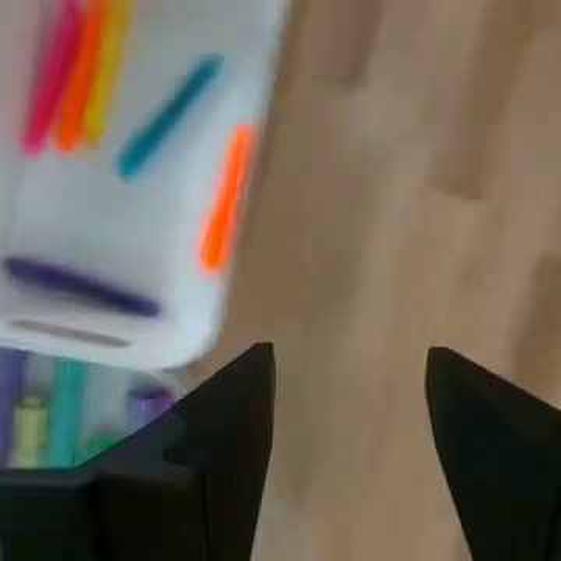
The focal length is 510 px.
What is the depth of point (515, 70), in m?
0.29
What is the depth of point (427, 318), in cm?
30.5
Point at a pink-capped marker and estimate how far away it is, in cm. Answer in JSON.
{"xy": [59, 56], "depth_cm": 26.7}
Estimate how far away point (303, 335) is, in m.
0.30
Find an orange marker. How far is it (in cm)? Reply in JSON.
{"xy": [220, 231], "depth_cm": 28.6}
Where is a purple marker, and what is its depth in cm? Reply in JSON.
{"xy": [33, 271], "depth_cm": 27.3}
